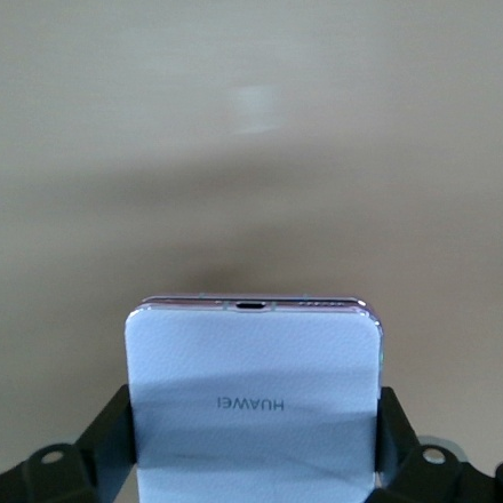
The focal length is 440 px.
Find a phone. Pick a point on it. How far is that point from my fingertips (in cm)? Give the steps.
Where the fingertips would meet: at (257, 401), depth ≈ 16.4 cm
Phone: at (254, 389), depth ≈ 12.8 cm
Forward = object depth - fingertip depth = 12.8 - 16.4 = -3.6 cm
Right of the fingertips ≈ 0.2 cm
Down from the fingertips ≈ -1.7 cm
Distance = √(forward² + right² + down²) = √((-3.6)² + 0.2² + (-1.7)²) = 4.0 cm
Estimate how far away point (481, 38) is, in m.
0.317
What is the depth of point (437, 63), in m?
0.317
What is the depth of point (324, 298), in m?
0.135
